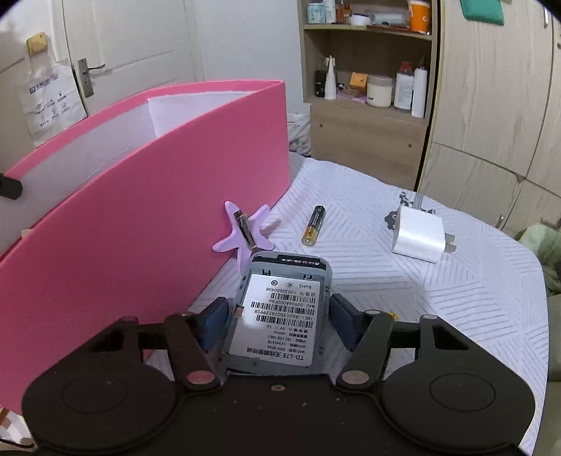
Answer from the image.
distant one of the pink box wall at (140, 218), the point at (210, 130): the point at (210, 130)
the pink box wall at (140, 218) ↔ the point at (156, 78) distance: 58.2 inches
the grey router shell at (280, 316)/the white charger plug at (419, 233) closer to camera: the grey router shell
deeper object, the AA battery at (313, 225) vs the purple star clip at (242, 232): the AA battery
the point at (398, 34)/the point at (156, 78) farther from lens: the point at (156, 78)
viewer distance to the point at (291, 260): 5.4 inches
